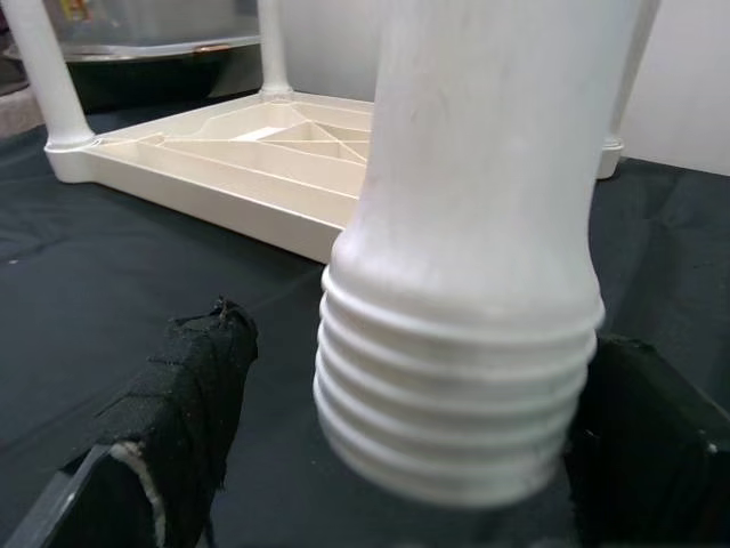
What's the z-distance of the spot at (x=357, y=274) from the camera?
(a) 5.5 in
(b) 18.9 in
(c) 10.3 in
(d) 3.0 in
d
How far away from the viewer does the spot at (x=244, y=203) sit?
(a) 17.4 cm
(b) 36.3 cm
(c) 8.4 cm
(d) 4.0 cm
b
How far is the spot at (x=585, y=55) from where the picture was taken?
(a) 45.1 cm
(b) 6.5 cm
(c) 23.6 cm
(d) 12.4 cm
b
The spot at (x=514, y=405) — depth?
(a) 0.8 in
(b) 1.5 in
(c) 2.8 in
c
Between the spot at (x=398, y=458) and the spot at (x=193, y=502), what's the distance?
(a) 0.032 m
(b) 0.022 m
a
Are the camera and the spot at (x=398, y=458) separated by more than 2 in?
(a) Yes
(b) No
a
